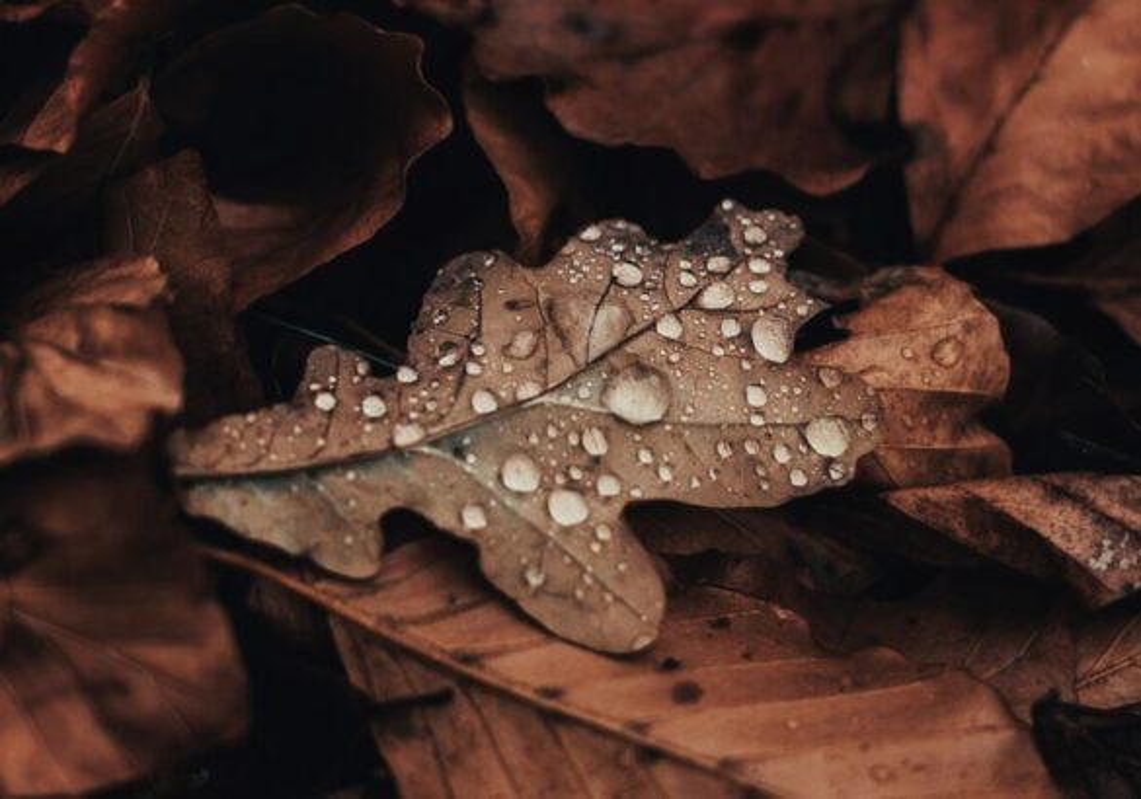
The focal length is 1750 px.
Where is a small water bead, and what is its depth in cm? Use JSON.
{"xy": [638, 394], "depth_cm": 20.9}
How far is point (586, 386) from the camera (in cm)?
20.9
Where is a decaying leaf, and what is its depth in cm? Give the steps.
Position in the image: (556, 418)
Edges: (188, 505), (861, 382)
Apparent size = √((861 − 188)² + (505 − 382)²) = 684 px
True size ≈ 8.1 cm
Depth = focal length × true size / apparent size = 1750 × 8.1 / 684 = 20.7 cm
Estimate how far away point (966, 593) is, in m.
0.222
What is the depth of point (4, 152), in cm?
21.4
